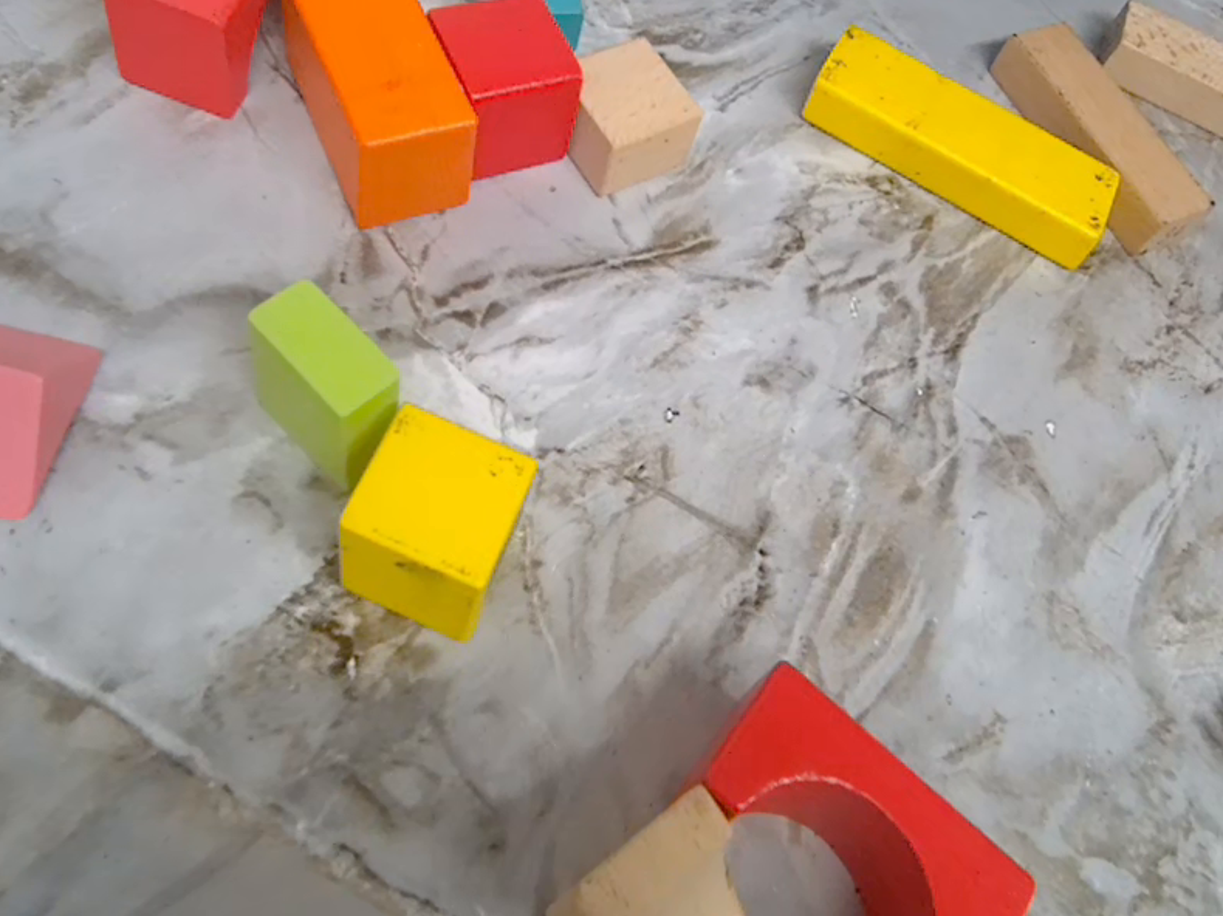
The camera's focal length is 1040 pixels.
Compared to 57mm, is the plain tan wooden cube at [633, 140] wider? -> no
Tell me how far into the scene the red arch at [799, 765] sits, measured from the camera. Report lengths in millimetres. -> Roughly 185mm.
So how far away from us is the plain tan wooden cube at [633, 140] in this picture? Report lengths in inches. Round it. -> The depth is 10in.
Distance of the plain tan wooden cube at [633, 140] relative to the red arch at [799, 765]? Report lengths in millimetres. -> Approximately 147mm.
